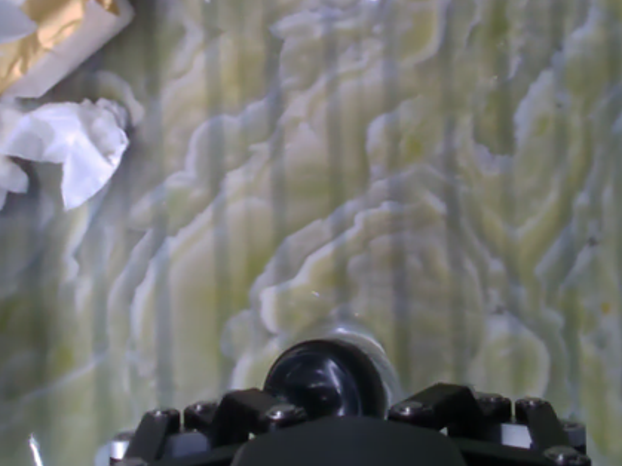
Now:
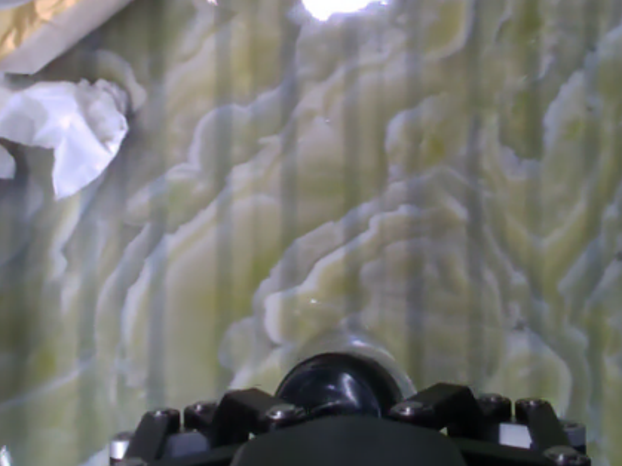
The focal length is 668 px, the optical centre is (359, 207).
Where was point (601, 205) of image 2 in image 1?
[573, 195]
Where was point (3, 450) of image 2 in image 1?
[31, 437]
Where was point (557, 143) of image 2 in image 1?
[528, 138]
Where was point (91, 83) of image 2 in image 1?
[93, 102]
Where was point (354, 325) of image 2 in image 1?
[344, 314]
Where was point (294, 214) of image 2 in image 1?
[284, 214]
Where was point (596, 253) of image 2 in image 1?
[568, 239]
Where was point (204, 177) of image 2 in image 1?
[200, 183]
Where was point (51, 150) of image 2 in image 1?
[60, 165]
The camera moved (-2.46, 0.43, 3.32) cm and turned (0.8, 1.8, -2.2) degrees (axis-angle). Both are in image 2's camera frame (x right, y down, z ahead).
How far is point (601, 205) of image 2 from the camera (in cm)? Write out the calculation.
Same point in image 1: (573, 195)
Lens distortion: small
Corrected for the turn = (573, 195) rotated by (-0.8, -1.8, 2.2) degrees = (550, 212)
Parallax in x = 550 − 601 = -51 px
Pixels from centre = 550 − 359 = 191 px
Depth = (focal length × move right − pixels from centre × move ahead) / parallax = (668 × (-2.46) − 191 × 3.32) / (-51) = (-1643.28 − 634.12) / (-51) = -2277.4 / (-51) = 44.7 cm
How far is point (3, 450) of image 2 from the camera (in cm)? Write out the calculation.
Same point in image 1: (31, 437)
Lens distortion: small
Corrected for the turn = (31, 437) rotated by (-0.8, -1.8, 2.2) degrees = (-6, 438)
Parallax in y = 438 − 450 = -12 px
Pixels from centre = 438 − 207 = 231 px
Depth = (focal length × move down − pixels from centre × move ahead) / parallax = (668 × 0.43 − 231 × 3.32) / (-12) = (287.24 − 766.92) / (-12) = -479.68 / (-12) = 40.0 cm
